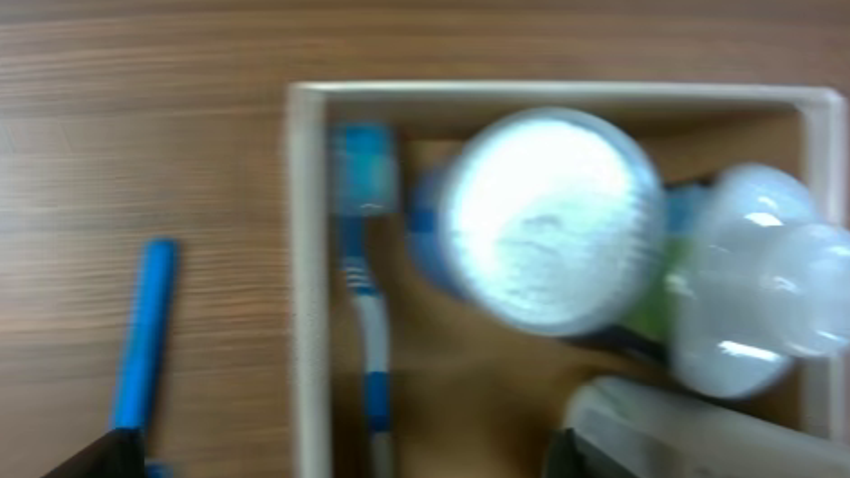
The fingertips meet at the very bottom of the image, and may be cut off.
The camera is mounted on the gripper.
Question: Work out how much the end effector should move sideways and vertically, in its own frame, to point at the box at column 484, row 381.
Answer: It's 6.8 centimeters right and 11.4 centimeters down in the gripper's frame.

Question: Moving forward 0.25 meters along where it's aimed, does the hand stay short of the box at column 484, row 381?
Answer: Nope

